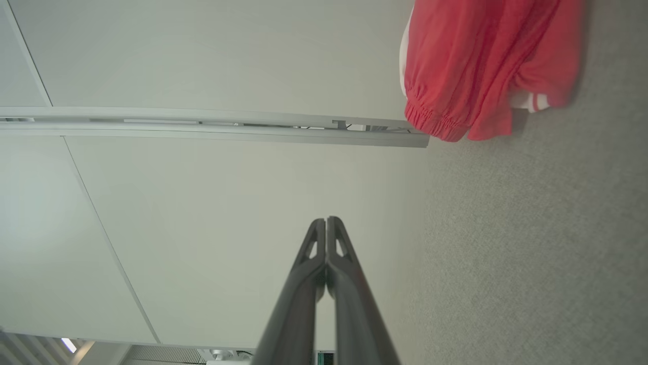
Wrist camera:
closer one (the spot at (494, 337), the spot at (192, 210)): The spot at (494, 337).
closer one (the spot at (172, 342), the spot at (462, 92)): The spot at (462, 92).
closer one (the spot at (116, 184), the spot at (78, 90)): The spot at (78, 90).
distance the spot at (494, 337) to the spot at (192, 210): 31.0 inches.
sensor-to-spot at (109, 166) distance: 27.6 inches.
